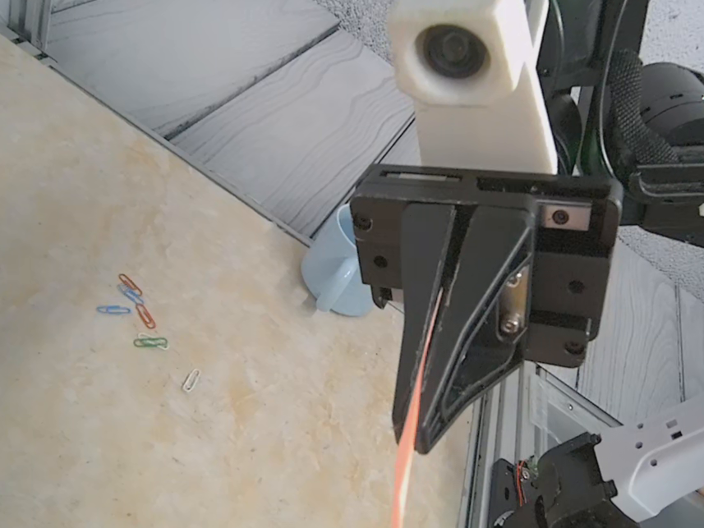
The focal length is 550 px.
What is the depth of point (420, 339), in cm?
17.7
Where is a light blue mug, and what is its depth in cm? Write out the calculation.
Position in the image: (333, 277)
Edge pixels: (322, 226), (344, 314)
Size in the image = √((344 − 322)² + (314 − 226)²) = 91 px
Real size ≈ 9.8 cm
Distance = focal length × real size ÷ size in the image = 550 × 9.8 ÷ 91 = 59.2 cm
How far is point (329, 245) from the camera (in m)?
0.613
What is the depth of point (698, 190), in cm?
25.2
